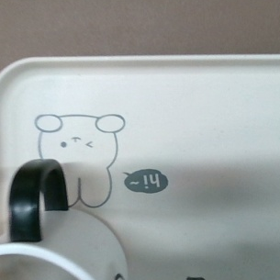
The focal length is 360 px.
the camera and the bear drawing near (80, 153) less than 60 centimetres apart? yes
What's the distance between the spot at pixel (58, 59) and the bear drawing near (80, 153)? Roughly is fine. They're about 6 centimetres apart.
The spot at pixel (93, 180) — depth? Roughly is fine. 24 centimetres, roughly.
What's the camera's distance to the spot at pixel (57, 178)? Roughly is fine. About 22 centimetres from the camera.
